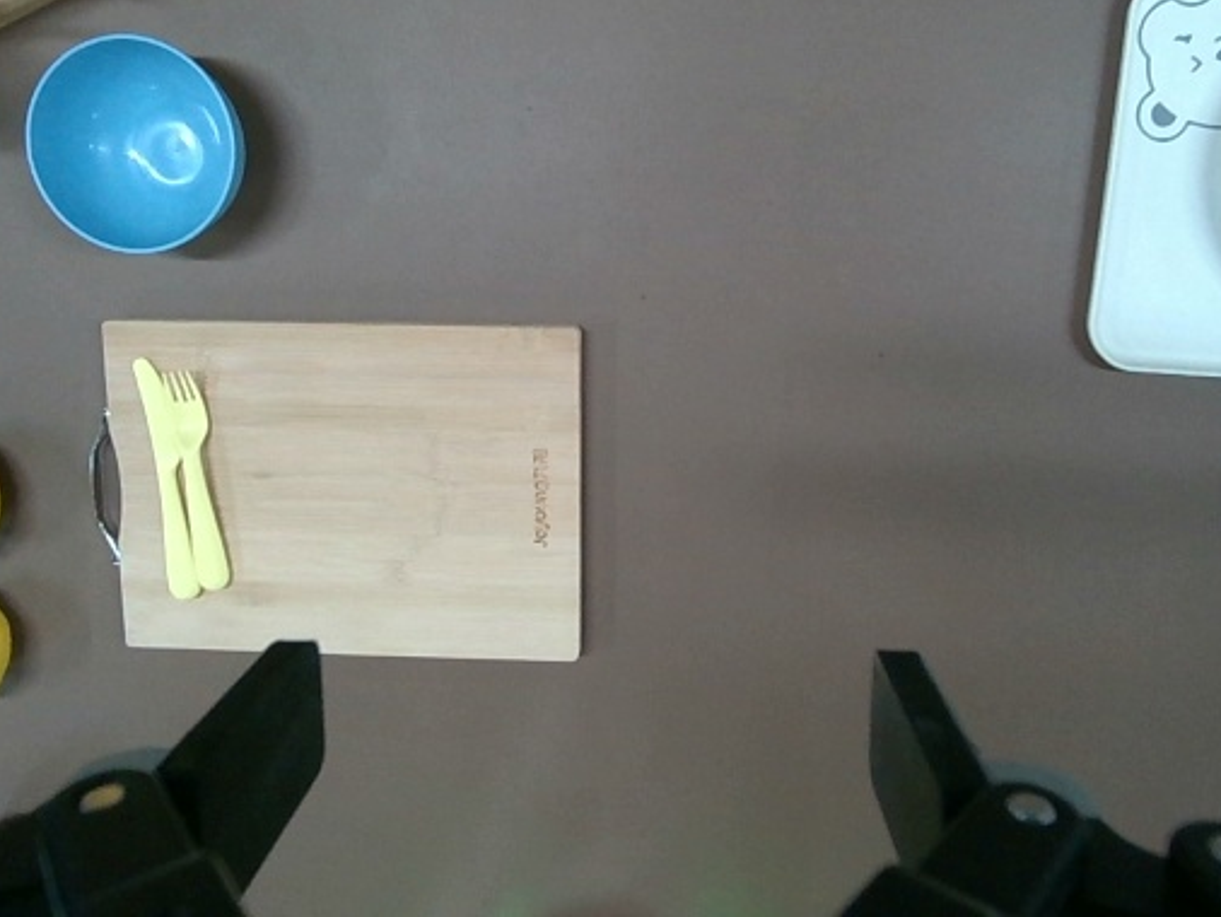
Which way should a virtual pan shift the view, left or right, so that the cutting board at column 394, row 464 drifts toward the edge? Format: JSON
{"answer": "right"}

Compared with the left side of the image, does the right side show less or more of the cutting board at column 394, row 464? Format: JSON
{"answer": "less"}

